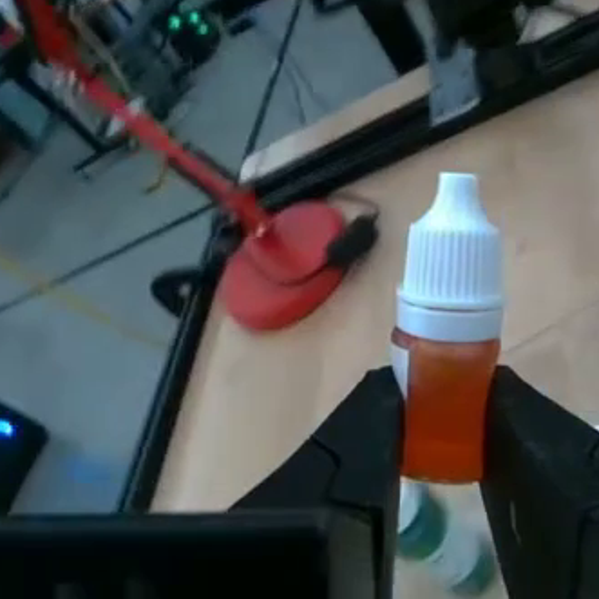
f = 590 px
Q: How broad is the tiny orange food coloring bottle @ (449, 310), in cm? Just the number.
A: 1.7
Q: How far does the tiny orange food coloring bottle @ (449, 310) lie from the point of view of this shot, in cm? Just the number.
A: 9.2
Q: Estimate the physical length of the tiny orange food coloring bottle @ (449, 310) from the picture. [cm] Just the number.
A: 5.0
